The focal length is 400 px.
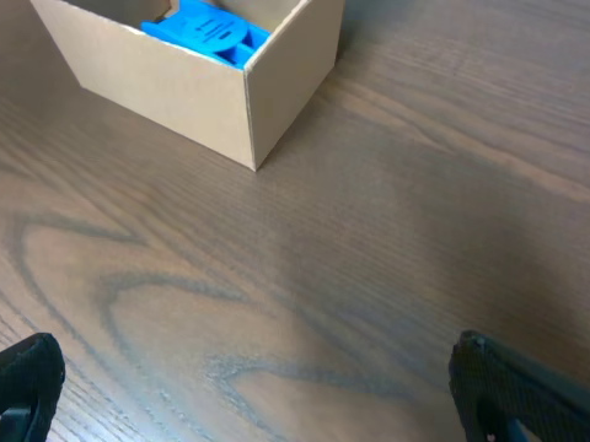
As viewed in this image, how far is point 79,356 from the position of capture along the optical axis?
0.787 feet

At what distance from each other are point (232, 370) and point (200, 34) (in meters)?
0.271

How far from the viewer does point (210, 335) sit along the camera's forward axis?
9.85 inches

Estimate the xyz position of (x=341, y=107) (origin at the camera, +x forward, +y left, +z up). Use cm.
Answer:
(34.2, -3.8, 9.6)

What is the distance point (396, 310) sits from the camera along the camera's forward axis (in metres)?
0.263

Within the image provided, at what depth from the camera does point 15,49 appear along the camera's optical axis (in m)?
0.370

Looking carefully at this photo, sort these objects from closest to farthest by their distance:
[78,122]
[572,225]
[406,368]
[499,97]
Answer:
[406,368], [572,225], [78,122], [499,97]

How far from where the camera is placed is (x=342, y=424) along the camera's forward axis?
0.231 meters

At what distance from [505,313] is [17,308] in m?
0.320

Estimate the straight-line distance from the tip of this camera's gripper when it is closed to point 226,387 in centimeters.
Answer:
16.0

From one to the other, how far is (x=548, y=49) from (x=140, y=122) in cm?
36.7

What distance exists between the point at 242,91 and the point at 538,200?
225 millimetres

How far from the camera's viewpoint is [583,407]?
6.9 cm

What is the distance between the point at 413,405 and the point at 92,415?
0.619 feet

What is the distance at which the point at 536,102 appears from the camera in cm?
34.8

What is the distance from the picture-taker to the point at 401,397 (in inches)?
9.40

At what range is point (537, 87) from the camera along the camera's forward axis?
35.6cm

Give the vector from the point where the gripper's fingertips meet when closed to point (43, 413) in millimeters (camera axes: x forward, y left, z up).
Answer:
(-12, 45, -8)

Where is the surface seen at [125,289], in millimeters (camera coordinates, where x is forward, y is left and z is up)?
(262, 115, -47)

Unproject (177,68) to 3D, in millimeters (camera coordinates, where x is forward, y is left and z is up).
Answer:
(251, 76, 99)

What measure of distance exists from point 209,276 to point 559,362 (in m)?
0.219

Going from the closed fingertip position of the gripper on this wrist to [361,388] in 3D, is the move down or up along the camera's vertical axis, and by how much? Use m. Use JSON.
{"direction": "down", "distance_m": 0.064}

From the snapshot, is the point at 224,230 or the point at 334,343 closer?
the point at 334,343

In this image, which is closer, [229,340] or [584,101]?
[229,340]

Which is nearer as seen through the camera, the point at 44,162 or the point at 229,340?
the point at 229,340

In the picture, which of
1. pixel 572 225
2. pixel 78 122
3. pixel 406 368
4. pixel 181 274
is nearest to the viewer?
pixel 406 368

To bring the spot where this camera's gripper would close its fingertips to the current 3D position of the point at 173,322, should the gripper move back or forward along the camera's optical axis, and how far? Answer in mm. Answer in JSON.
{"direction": "forward", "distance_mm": 159}
